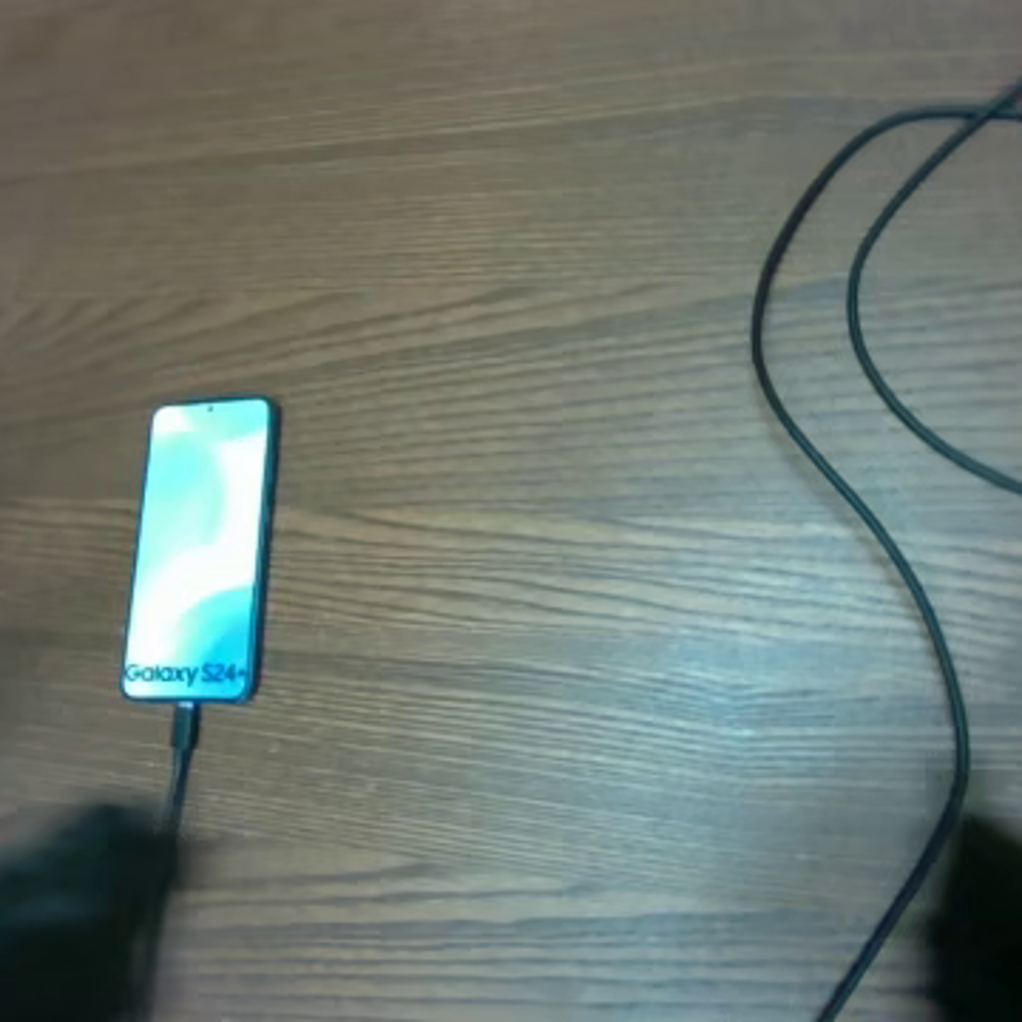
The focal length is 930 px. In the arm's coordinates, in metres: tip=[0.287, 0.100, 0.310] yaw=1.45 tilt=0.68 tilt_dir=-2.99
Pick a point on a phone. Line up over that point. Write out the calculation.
Phone: at (211, 452)
Where the gripper would land: (718, 748)
Offset right in the image ≈ -0.259 m
Offset up in the image ≈ 0.147 m
Image right, in the arm's axes = (cos(yaw), sin(yaw)) = (cos(1.45), sin(1.45)) = (0.121, 0.993)
Image up, in the arm's axes = (-sin(yaw), cos(yaw)) = (-0.993, 0.121)
Move = offset right * image right + offset up * image up = -0.259 * (0.121, 0.993) + 0.147 * (-0.993, 0.121) = (-0.177, -0.239) m
New position = tip + move = (0.287, 0.100) + (-0.177, -0.239) = (0.110, -0.139) m
Length of the move = sqrt((-0.177)^2 + (-0.239)^2) = 0.297 m
Lined up to begin with (within 0.02 m)? 0.297 >= 0.02, so no
